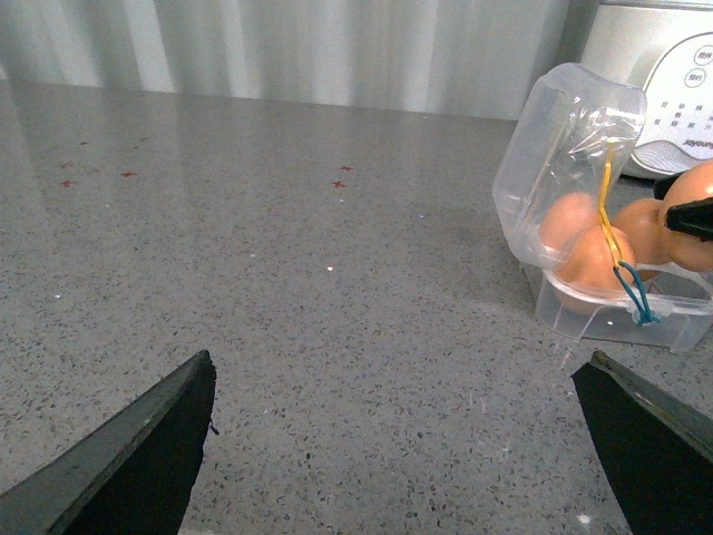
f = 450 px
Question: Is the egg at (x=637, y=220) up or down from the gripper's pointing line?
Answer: Down.

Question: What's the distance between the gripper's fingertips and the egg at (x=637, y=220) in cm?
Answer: 25.6 centimeters.

